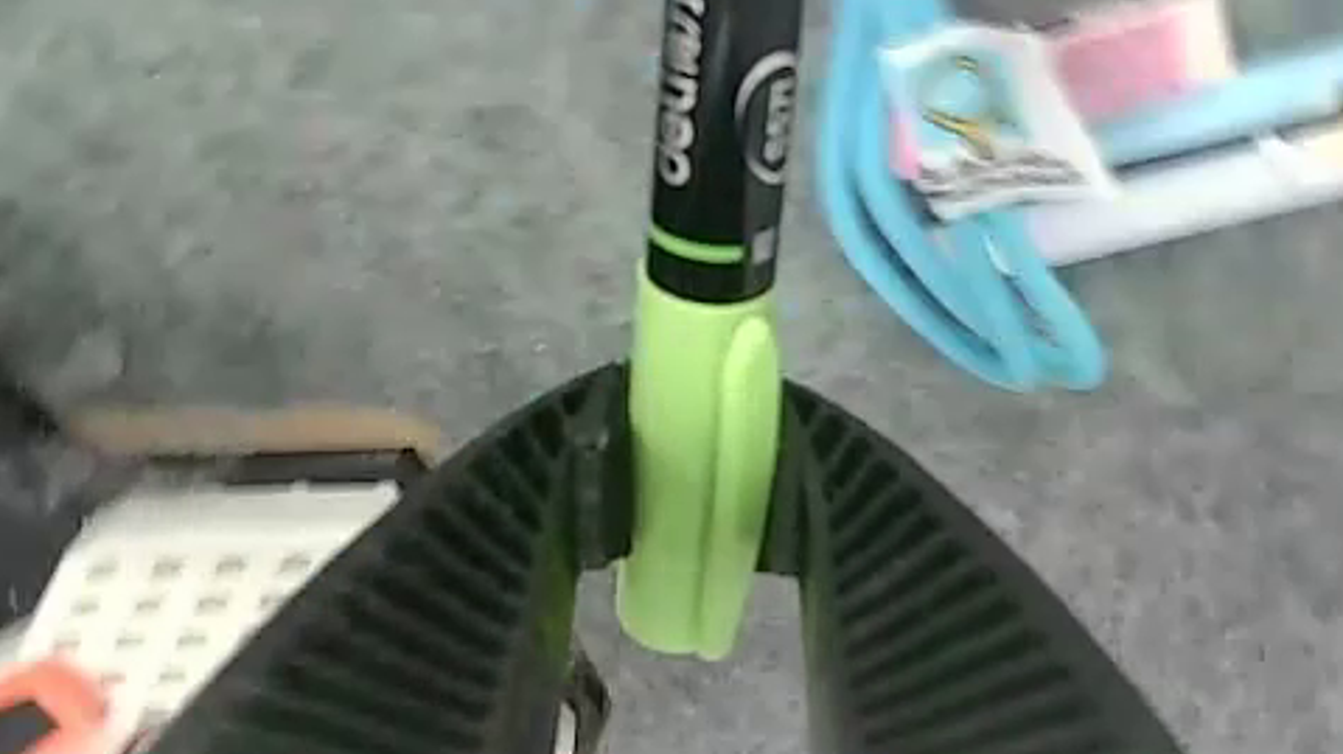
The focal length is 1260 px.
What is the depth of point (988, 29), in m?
0.208
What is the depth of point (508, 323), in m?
0.229
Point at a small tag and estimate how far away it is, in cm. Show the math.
Position in the image: (993, 135)
Edge pixels: (982, 25), (1012, 202)
Apparent size = √((1012 − 982)² + (202 − 25)²) = 180 px
Physical size ≈ 3.1 cm
Distance from the camera = focal length × physical size ÷ apparent size = 1260 × 3.1 ÷ 180 = 21.7 cm
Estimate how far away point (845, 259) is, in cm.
22.8
